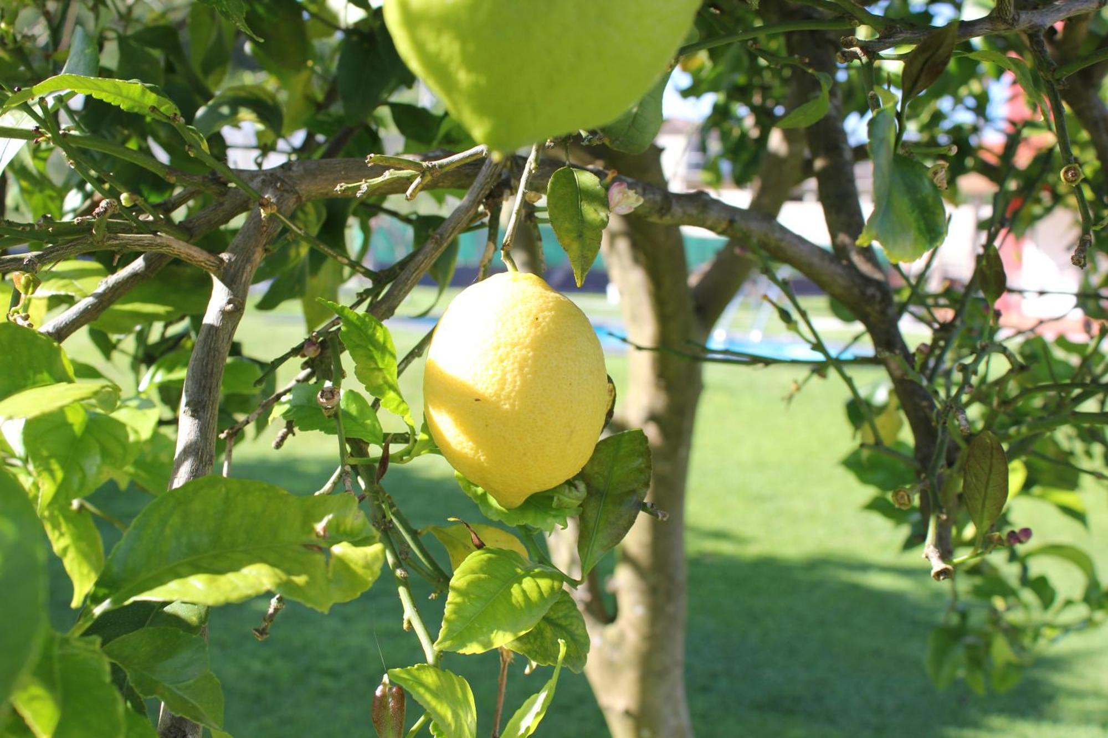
Between the green leaf at (236, 547) and the lemon stem at (518, 207), the one that lies farther from the camera is the lemon stem.
The direct distance between the lemon stem at (518, 207) and the green leaf at (236, 547) works out to 7 inches.
From the camera's viewpoint, the farther of the surface at (534, 366) and the surface at (555, 57) is the surface at (534, 366).
The distance between the lens and the surface at (15, 366) is 21 inches.
The actual distance between the surface at (534, 434) and the surface at (534, 366) is close to 1 inch.
The distance from the camera to the surface at (534, 434) is 23 inches.
